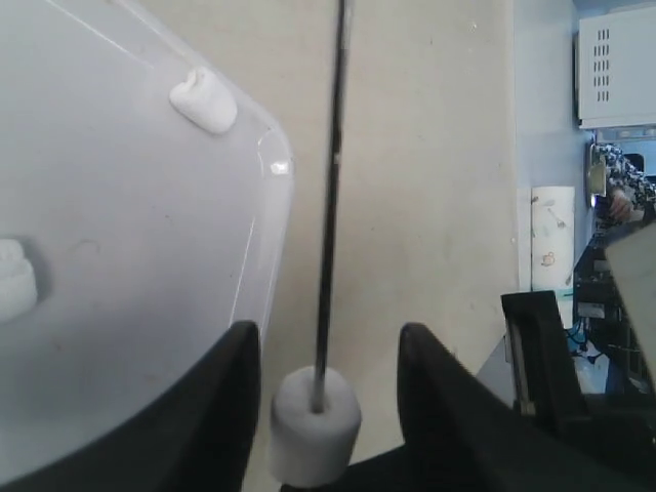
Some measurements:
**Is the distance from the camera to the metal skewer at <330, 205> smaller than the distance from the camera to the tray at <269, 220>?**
Nope.

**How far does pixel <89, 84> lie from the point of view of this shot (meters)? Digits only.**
0.185

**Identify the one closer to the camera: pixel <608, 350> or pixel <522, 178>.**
pixel <522, 178>

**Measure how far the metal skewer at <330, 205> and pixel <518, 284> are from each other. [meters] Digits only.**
0.549

